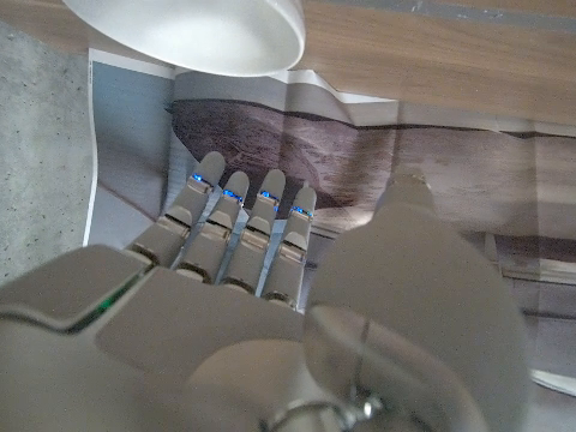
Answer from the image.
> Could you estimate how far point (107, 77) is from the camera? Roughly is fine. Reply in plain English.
The range from the camera to point (107, 77) is 17 inches.
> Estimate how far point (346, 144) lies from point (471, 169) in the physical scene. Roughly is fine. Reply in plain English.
The vector from point (471, 169) to point (346, 144) has a length of 9 inches.
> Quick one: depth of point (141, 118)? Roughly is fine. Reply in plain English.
Point (141, 118) has a depth from the camera of 17 inches.
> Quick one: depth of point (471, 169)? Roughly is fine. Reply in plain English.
From the lens, point (471, 169) is about 19 inches away.
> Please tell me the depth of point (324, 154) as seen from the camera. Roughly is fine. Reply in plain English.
Relative to the camera, point (324, 154) sits at a depth of 18 inches.
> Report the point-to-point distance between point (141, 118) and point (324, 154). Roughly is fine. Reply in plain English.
The real-world distance between point (141, 118) and point (324, 154) is approximately 12 inches.
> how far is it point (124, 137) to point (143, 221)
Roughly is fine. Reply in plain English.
The actual distance between point (124, 137) and point (143, 221) is close to 5 inches.
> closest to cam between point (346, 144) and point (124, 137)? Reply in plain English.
Between point (124, 137) and point (346, 144), the nearer to the camera turns out to be point (124, 137).
